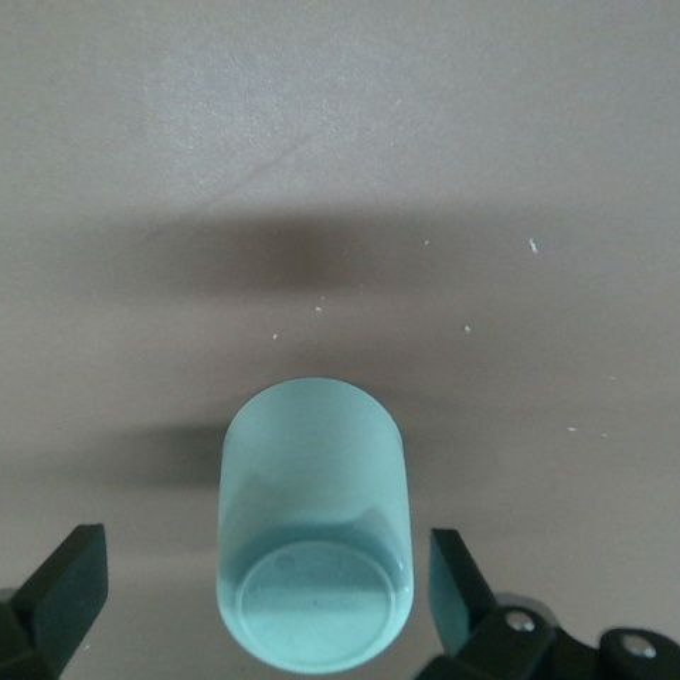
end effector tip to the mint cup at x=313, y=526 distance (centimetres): 2.2
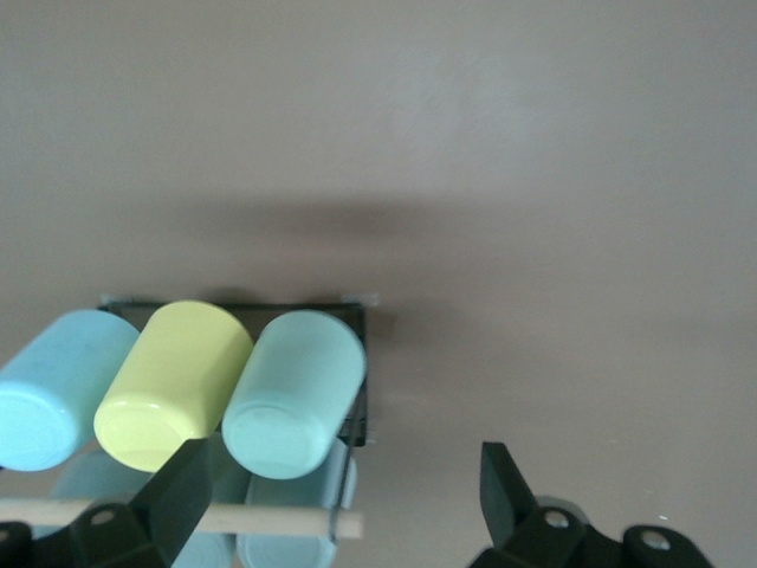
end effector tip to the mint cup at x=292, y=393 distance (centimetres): 8.6
